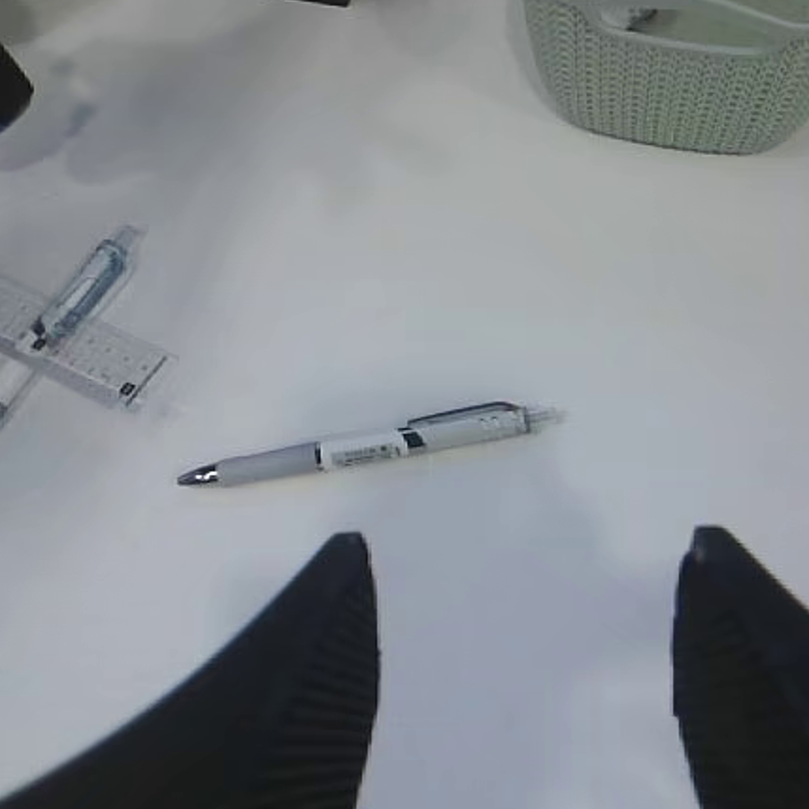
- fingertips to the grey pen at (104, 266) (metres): 0.348
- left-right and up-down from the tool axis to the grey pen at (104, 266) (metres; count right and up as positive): (-0.177, -0.058)
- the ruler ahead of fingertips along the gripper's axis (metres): 0.260
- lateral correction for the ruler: left
